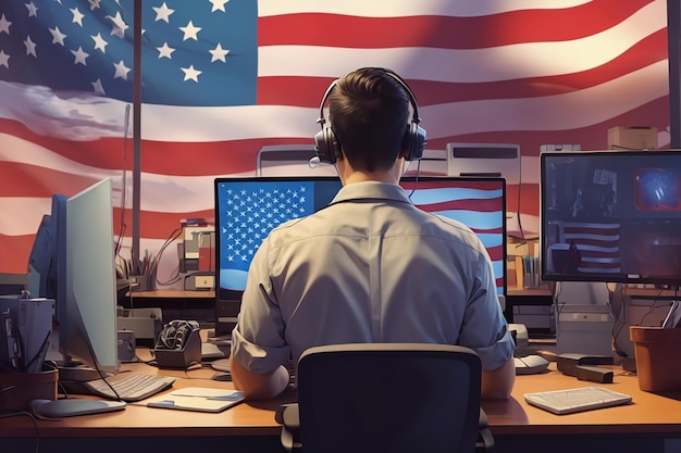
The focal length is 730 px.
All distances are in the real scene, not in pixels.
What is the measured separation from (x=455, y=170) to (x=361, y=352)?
2.16m

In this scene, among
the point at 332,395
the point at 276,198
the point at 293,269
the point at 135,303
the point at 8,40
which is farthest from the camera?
the point at 8,40

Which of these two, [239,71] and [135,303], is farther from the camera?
[239,71]

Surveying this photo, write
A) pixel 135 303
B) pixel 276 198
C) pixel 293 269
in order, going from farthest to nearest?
pixel 135 303 > pixel 276 198 > pixel 293 269

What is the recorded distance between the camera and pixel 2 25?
14.3ft

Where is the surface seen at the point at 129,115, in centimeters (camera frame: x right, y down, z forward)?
(-126, -67, 440)

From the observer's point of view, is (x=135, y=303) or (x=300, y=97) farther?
(x=300, y=97)

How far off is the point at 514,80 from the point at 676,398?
3.22 m

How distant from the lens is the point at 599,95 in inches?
178

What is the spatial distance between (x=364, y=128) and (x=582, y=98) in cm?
342

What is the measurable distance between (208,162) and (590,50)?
7.99ft

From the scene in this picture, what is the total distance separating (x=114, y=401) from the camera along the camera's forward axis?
5.12ft

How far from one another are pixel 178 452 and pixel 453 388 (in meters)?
0.87

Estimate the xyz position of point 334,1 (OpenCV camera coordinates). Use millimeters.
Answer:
(-37, -1399, 4562)

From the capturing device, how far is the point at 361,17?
4555 mm

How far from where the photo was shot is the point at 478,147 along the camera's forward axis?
127 inches

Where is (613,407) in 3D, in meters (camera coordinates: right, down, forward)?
(0.56, 0.38, 1.52)

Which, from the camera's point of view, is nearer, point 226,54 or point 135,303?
point 135,303

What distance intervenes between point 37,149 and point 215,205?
2.71 meters

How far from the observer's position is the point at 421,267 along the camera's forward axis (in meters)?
1.39

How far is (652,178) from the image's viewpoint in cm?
198

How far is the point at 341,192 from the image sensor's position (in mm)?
1507

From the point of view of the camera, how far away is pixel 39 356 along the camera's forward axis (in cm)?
160
